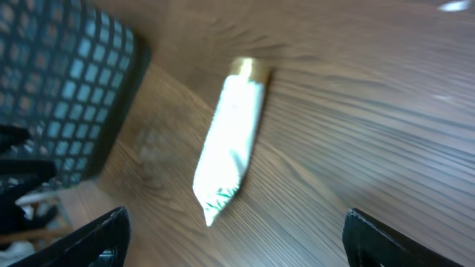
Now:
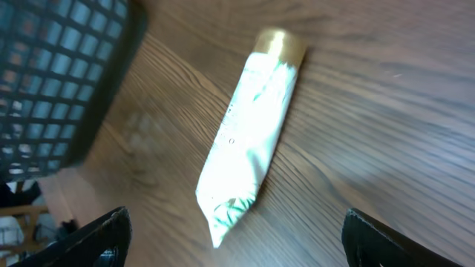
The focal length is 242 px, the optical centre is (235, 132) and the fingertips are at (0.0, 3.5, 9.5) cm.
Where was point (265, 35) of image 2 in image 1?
[236, 62]
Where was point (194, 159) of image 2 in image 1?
[192, 162]
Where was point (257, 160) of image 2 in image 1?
[238, 157]
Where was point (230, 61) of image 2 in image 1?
[216, 82]
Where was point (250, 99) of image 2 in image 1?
[229, 109]
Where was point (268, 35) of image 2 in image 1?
[238, 62]
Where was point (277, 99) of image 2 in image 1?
[249, 109]
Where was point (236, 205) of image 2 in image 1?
[223, 192]
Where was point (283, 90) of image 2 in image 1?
[253, 101]
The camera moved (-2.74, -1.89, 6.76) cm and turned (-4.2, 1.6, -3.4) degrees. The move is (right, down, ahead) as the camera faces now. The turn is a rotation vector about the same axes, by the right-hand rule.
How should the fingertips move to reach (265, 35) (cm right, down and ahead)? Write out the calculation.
Match in image 1: (236, 62)
Lens distortion: small
Without the rotation = (236, 62) rotated by (4.2, -1.6, 3.4) degrees = (234, 42)
Shift in x = 234 - 265 = -31 px
Pixels from centre = 234 - 235 = -1 px
Depth = (focal length * move right - pixels from centre * move ahead) / shift = (242 * (-2.74) - (-1) * 6.76) / (-31) = (-663.08 - (-6.76)) / (-31) = -656.32 / (-31) = 21.2 cm
Right of the camera = (x - centre x) * depth / focal length = (265 - 235) * 21.2 / 242 = 2.6 cm
Down from the camera = (y - centre y) * depth / focal length = (35 - 132) * 21.2 / 242 = -8.5 cm
From the fingertips = (right, down, depth) - fingertips = (2.6, -8.5, 21.2) - (0.0, 3.5, 9.5) = (2.6, -12.0, 11.7) cm
Between the fingers? no
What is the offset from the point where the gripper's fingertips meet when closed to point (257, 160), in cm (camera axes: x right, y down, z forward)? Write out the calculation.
Match in image 1: (238, 157)
Lens distortion: small
Without the rotation = (238, 157) rotated by (4.2, -1.6, 3.4) degrees = (230, 139)
Shift in x = 230 - 257 = -27 px
Pixels from centre = 230 - 235 = -5 px
Depth = (focal length * move right - pixels from centre * move ahead) / shift = (242 * (-2.74) - (-5) * 6.76) / (-27) = (-663.08 - (-33.8)) / (-27) = -629.28 / (-27) = 23.3 cm
Right of the camera = (x - centre x) * depth / focal length = (257 - 235) * 23.3 / 242 = 2.1 cm
Down from the camera = (y - centre y) * depth / focal length = (160 - 132) * 23.3 / 242 = 2.7 cm
From the fingertips = (right, down, depth) - fingertips = (2.1, 2.7, 23.3) - (0.0, 3.5, 9.5) = (2.1, -0.8, 13.8) cm
Between the fingers? no
